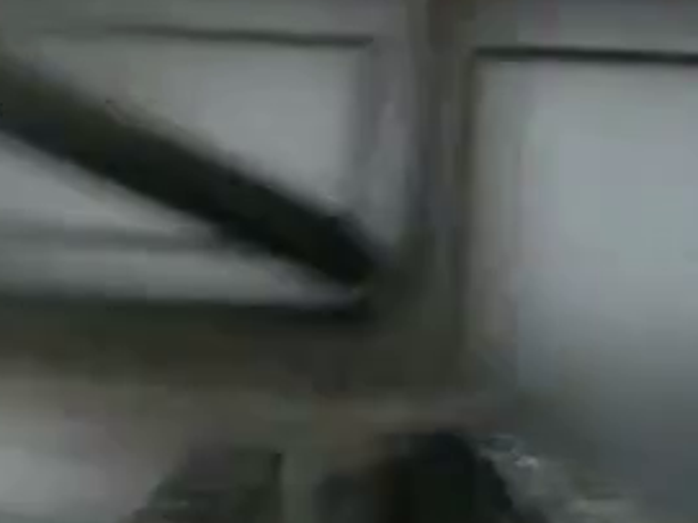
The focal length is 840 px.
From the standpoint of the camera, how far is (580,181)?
4.88 inches

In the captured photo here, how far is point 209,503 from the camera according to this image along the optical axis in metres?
0.072

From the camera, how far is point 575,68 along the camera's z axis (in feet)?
0.406

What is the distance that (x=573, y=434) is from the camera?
0.408ft

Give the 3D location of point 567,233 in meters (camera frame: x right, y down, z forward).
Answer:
(0.031, -0.004, 0.124)

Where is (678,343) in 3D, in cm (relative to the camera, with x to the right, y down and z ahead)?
(4.7, 1.2, 12.3)

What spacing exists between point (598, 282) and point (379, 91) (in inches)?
1.65

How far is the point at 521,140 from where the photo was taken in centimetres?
12.5

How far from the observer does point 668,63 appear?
12.3 cm

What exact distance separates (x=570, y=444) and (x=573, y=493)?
0.162ft

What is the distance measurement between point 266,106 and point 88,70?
29 millimetres

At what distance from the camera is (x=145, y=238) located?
12.4cm

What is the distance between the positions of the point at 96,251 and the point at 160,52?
0.104 feet

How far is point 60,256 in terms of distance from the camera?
0.125 metres

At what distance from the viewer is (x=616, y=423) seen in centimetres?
12.4

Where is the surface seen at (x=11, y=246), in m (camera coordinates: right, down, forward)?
(-0.053, -0.002, 0.126)

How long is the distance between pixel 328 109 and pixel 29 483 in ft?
0.242
